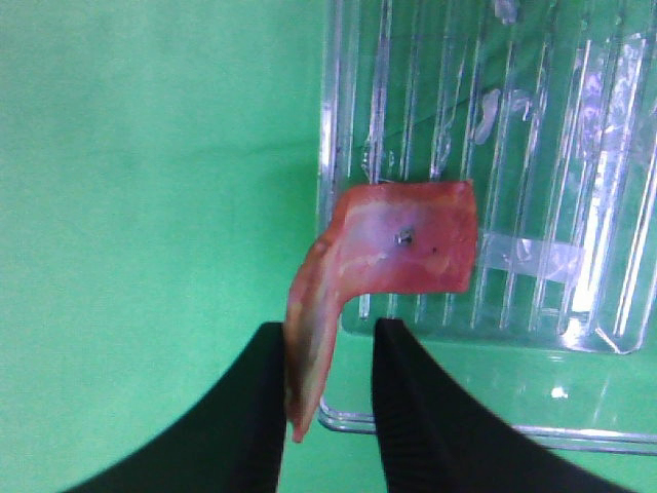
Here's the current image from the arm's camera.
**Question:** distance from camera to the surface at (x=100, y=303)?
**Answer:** I'd estimate 207 millimeters.

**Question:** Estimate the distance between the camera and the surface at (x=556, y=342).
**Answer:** Approximately 201 millimeters.

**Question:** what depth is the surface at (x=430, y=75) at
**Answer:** 175 millimeters or so.

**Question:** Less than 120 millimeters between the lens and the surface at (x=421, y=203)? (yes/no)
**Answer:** no

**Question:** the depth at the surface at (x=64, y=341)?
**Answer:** 213 millimeters.

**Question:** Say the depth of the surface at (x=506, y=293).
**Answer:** Around 195 millimeters.

